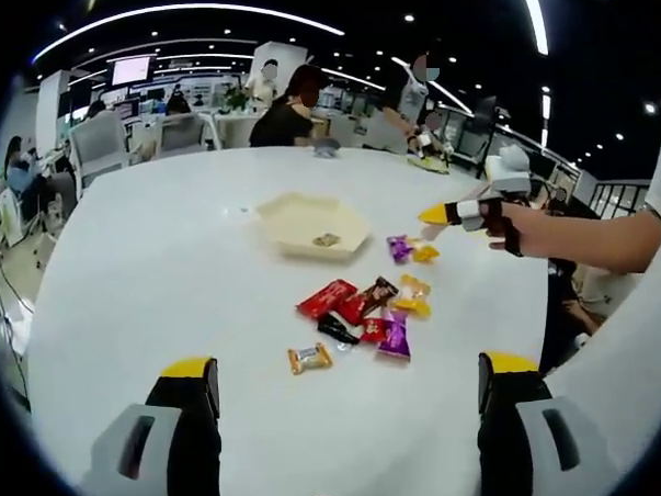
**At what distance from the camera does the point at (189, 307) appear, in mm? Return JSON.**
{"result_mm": 242}

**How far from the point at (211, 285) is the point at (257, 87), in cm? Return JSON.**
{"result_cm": 350.0}

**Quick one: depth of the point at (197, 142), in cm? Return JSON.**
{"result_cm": 142.3}

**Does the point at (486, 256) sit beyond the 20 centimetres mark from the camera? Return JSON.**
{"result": true}

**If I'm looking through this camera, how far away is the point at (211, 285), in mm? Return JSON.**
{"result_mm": 279}

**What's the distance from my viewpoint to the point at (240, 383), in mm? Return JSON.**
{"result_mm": 186}

